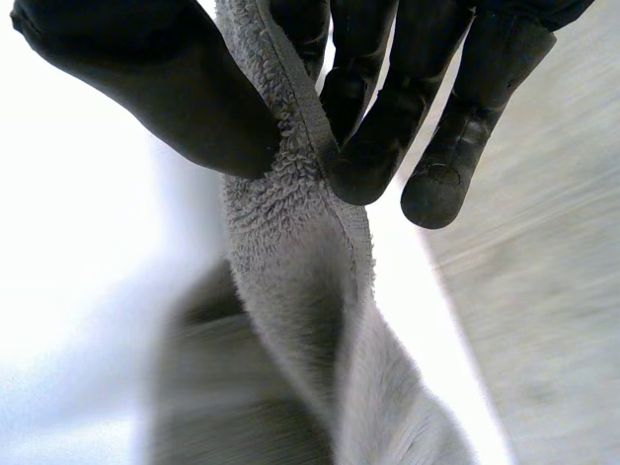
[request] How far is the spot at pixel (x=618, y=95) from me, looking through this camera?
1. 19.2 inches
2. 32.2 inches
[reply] 1
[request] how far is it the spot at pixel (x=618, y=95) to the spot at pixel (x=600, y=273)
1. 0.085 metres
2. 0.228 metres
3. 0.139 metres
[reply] 2
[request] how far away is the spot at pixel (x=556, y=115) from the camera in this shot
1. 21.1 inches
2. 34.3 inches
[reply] 1
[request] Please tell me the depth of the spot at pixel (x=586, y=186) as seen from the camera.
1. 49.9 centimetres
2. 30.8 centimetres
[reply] 1
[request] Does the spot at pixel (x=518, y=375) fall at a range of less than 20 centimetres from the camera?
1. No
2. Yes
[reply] 1
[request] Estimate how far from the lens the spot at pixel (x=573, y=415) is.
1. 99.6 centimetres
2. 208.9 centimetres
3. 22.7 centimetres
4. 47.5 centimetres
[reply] 4
